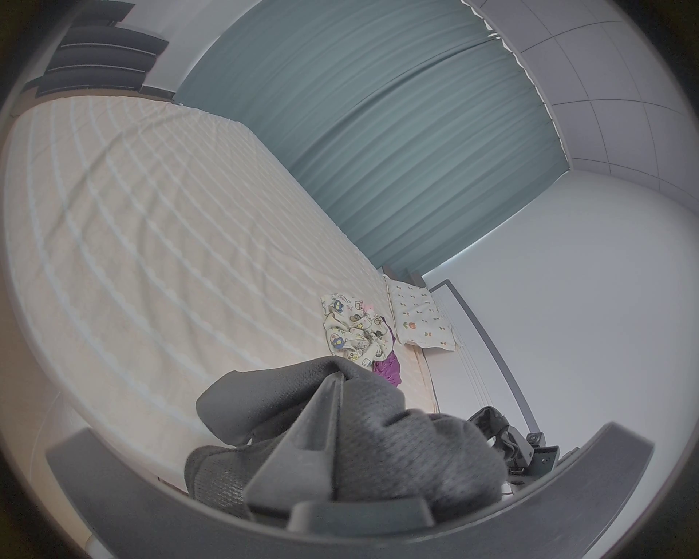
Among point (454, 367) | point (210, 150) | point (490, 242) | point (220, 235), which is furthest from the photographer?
point (490, 242)

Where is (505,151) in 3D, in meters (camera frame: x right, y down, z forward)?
(1.472, -1.201, 1.236)

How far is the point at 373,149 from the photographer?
1386 mm

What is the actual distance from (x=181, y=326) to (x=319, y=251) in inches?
26.41

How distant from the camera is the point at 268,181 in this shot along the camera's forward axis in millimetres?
833

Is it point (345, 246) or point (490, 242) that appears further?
point (490, 242)

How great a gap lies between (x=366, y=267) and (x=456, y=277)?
861 millimetres

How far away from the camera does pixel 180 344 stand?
0.758ft

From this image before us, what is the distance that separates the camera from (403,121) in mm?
1247

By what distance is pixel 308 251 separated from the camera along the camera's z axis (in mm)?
775

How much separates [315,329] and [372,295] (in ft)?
2.035

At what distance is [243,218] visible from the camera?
1.765ft

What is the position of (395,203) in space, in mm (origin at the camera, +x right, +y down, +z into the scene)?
(418, -680, 1610)

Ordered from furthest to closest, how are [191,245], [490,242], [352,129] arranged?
[490,242] → [352,129] → [191,245]

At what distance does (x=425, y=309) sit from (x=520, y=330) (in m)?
0.640

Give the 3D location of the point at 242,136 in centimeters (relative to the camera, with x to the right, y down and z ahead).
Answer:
(-65.5, -88.4, 89.6)

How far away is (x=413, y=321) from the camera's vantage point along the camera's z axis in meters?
1.133

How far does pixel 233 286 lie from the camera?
1.271 ft

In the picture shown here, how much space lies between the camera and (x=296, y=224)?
32.81 inches

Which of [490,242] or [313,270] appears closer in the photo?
[313,270]

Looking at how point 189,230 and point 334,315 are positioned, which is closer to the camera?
point 189,230

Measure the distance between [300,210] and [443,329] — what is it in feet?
3.699

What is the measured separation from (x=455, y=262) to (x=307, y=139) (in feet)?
5.780
